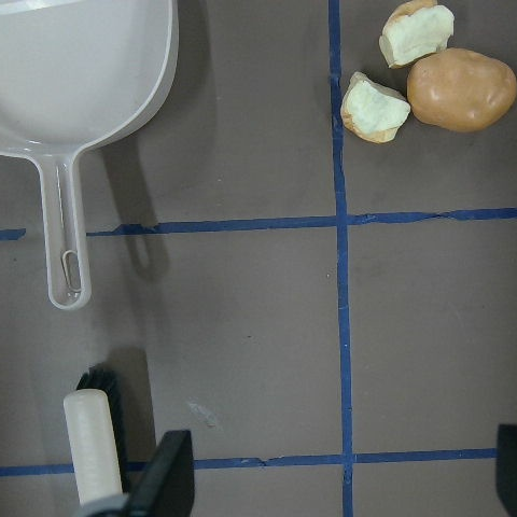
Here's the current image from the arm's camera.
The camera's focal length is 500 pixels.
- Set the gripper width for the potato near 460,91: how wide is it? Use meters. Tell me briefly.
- It's about 0.092 m across.
